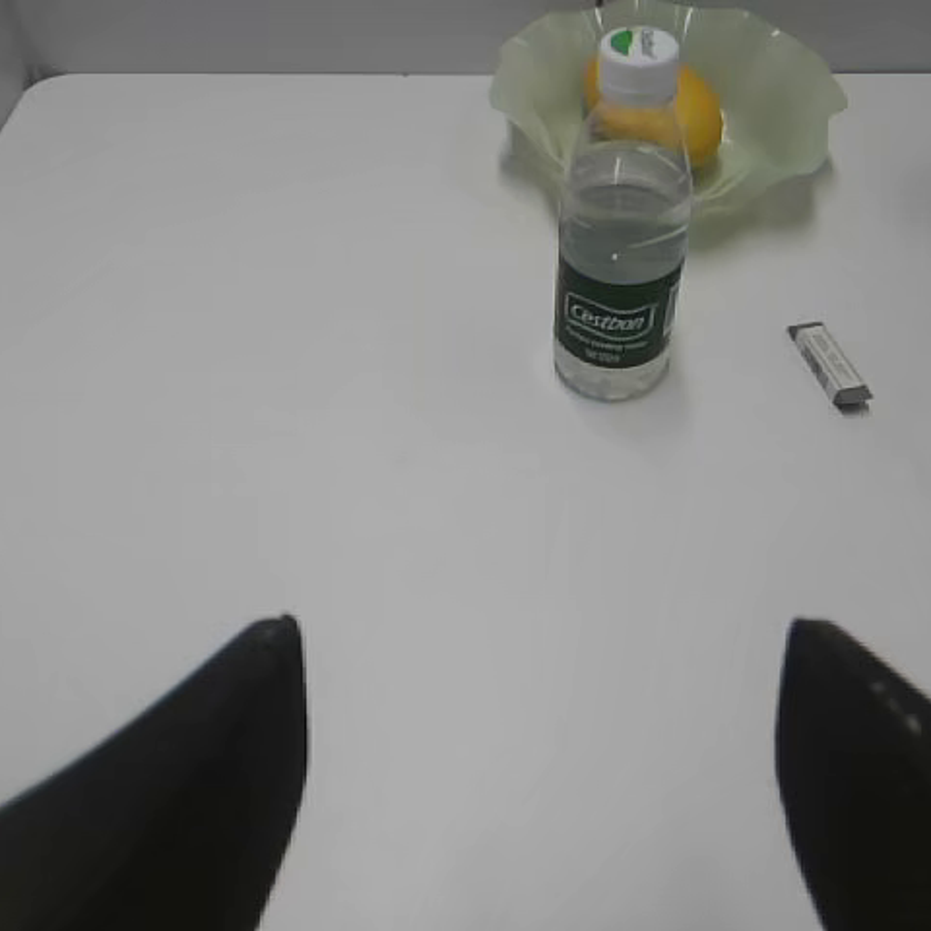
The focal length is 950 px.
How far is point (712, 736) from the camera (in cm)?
36.3
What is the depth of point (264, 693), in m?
0.103
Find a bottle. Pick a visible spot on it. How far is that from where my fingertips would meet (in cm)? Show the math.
Where the fingertips would meet: at (539, 714), depth ≈ 12.0 cm
Bottle: at (627, 183), depth ≈ 39.6 cm
Forward = object depth - fingertip depth = 39.6 - 12.0 = 27.6 cm
Right of the fingertips ≈ 4.3 cm
Down from the fingertips ≈ -13.9 cm
Straight-line distance = √(forward² + right² + down²) = √(27.6² + 4.3² + (-13.9)²) = 31.2 cm
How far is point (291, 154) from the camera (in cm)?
61.5
